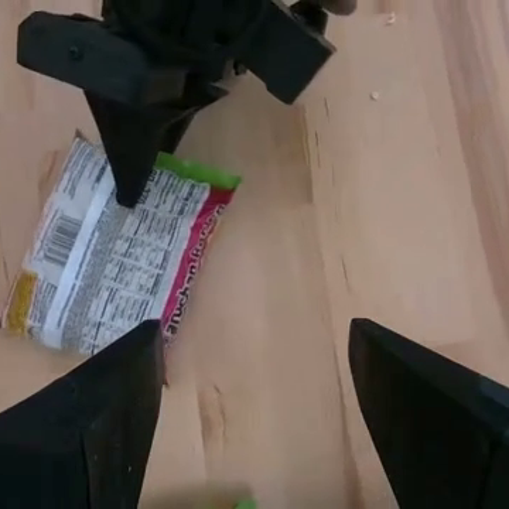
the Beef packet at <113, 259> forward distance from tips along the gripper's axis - 15.0cm
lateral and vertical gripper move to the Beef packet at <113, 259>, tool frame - 7.1cm left; 3.7cm down
